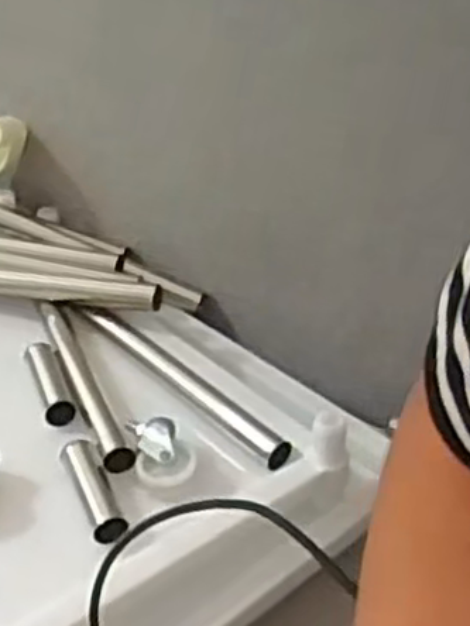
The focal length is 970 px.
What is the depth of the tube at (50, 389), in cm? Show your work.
Edges: (32, 343), (65, 426)
Actual size ≈ 6.2 cm
Apparent size = √((65 − 32)² + (426 − 343)²) = 89 px
Distance = focal length × actual size / apparent size = 970 × 6.2 / 89 = 67.6 cm
